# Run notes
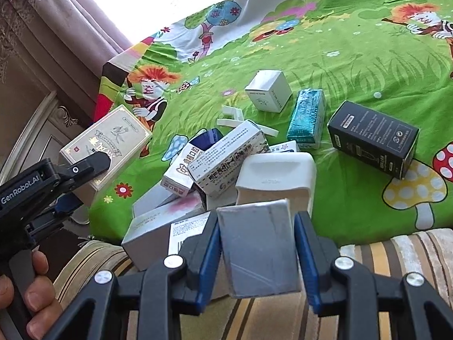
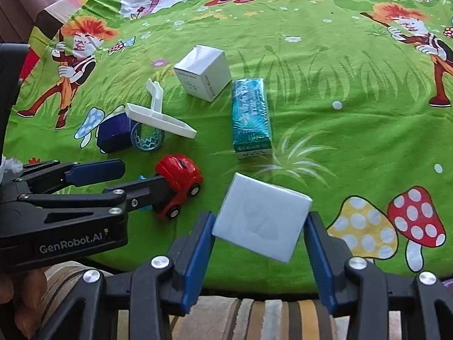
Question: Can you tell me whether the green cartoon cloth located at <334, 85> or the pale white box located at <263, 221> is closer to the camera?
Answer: the pale white box

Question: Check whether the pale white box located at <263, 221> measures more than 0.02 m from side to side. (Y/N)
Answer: Y

